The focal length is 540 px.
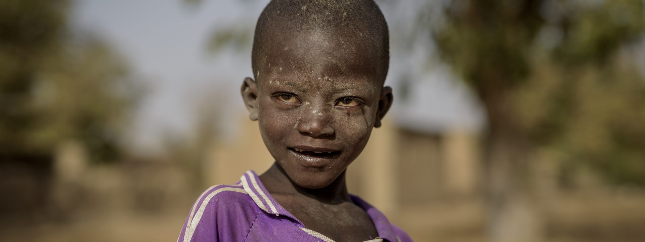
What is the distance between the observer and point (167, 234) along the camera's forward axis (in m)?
12.3

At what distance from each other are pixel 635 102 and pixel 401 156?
8.54 metres

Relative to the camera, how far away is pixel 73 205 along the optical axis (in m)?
17.6

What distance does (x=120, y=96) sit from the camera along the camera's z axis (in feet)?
60.0

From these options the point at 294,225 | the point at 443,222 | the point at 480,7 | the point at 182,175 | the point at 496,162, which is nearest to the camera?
the point at 294,225

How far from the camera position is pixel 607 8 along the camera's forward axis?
7.36 metres

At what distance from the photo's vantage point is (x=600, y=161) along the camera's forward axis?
91.6 ft

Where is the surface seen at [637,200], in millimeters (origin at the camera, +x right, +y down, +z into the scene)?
(14510, 3664, 24766)

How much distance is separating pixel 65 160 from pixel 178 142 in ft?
31.9

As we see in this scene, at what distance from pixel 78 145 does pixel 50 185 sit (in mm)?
1770

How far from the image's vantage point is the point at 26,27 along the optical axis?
11.4 metres

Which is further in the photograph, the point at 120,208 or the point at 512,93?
the point at 120,208

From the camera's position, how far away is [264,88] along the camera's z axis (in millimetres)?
1469

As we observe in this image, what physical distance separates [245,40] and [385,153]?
5650 mm

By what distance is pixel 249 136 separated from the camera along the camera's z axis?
12609 mm

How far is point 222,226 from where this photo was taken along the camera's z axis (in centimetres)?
131

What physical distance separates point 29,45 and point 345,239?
39.9 ft

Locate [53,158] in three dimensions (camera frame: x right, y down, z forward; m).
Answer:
(-8.19, 1.14, 16.38)

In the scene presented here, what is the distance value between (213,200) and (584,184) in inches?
1391

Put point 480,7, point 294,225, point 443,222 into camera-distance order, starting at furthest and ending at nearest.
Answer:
1. point 443,222
2. point 480,7
3. point 294,225

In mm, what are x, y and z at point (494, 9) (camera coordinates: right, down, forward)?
(2489, -1615, 7762)

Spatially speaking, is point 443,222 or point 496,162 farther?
point 443,222

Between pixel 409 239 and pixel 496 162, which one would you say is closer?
pixel 409 239
